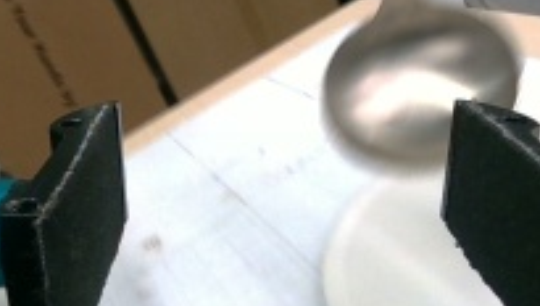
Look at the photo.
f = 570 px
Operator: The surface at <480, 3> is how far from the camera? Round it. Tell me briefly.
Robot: 2.1 metres from the camera.
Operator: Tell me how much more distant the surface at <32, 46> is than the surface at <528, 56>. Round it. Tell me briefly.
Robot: 1.4 metres behind.
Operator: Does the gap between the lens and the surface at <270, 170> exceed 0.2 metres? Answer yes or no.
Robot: Yes
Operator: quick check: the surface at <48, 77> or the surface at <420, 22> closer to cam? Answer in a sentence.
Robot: It's the surface at <420, 22>.
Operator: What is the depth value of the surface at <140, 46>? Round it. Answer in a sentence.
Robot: That's 2.1 metres.
